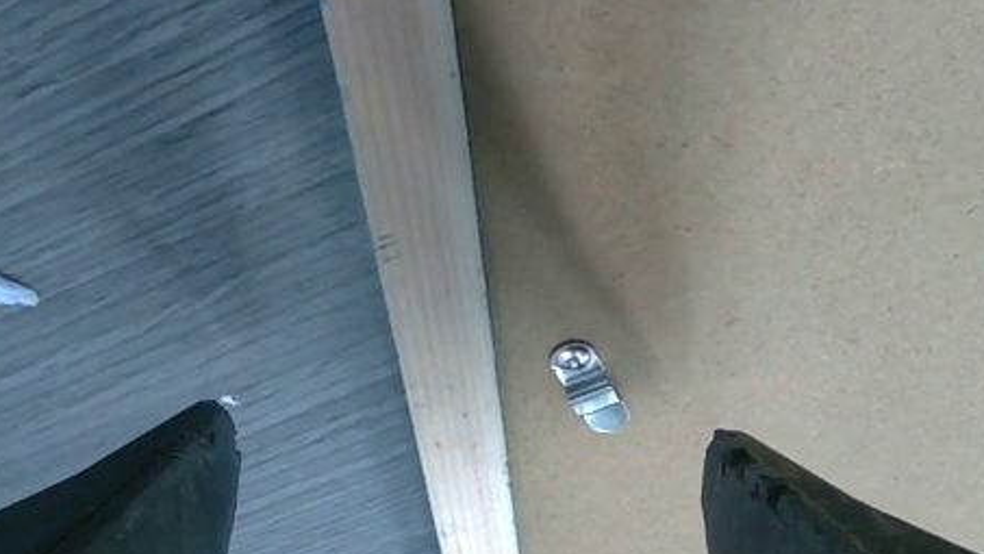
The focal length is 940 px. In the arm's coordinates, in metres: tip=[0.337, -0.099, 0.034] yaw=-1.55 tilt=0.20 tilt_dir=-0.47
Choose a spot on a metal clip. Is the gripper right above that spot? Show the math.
Metal clip: at (576, 366)
Spot straight below the gripper: (464, 388)
Gap right in the picture ≈ 0.021 m
Gap up in the picture ≈ -0.004 m
Picture right, in the arm's axes = (cos(yaw), sin(yaw)) = (cos(-1.55), sin(-1.55)) = (0.021, -1.000)
Picture up, in the arm's axes = (-sin(yaw), cos(yaw)) = (1.000, 0.021)
Move = gap right × picture right + gap up × picture up = 0.021 × (0.021, -1.000) + (-0.004) × (1.000, 0.021) = (-0.004, -0.021) m
Target = tip + move = (0.337, -0.099) + (-0.004, -0.021) = (0.333, -0.120) m
Distance to move = √((-0.004)² + (-0.021)²) = 0.021 m
Lined up (within 0.02 m)? 0.021 ≥ 0.02, so no
